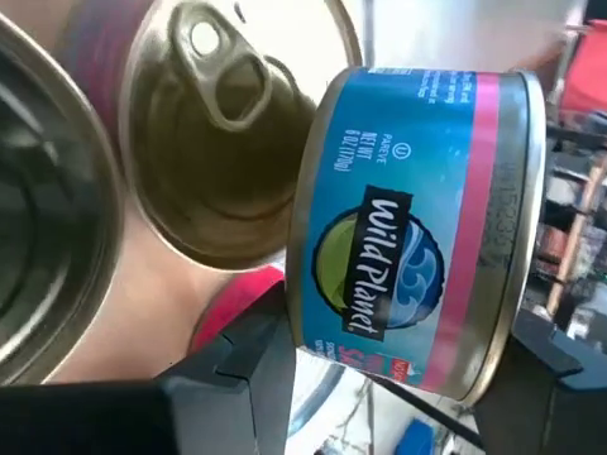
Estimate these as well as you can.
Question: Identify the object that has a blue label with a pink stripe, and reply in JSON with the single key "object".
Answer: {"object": "can"}

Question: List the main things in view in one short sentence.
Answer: In view are a can held between two black gripper fingers, other metal cans, and a blurry, cluttered background.

Question: Say the depth of the surface at x=567, y=36. I need it in cm.
Answer: roughly 347.3 centimeters

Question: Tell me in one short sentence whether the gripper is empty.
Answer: No, the gripper is holding a can.

